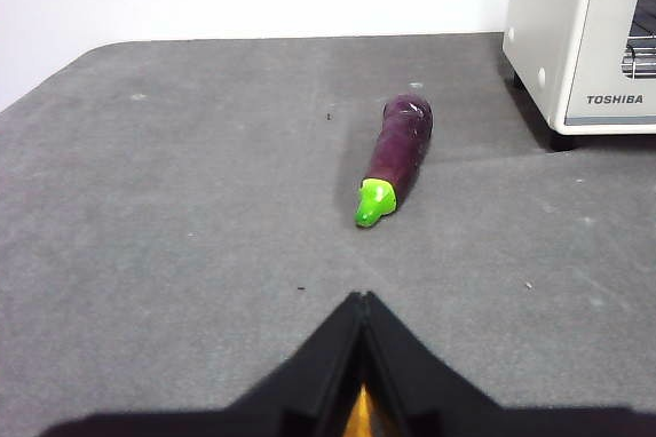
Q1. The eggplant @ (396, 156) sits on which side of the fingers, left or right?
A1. Right.

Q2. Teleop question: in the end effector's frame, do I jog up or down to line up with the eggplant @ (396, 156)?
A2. Down.

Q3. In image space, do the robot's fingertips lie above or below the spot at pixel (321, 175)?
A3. Below.

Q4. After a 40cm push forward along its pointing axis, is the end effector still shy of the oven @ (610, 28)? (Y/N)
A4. N.

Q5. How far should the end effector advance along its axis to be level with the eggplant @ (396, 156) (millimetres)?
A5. Approx. 265mm.

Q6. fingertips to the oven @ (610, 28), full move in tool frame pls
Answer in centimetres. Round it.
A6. Right: 17cm; up: 6cm; forward: 28cm.

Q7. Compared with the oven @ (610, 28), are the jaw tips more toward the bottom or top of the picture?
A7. Bottom.

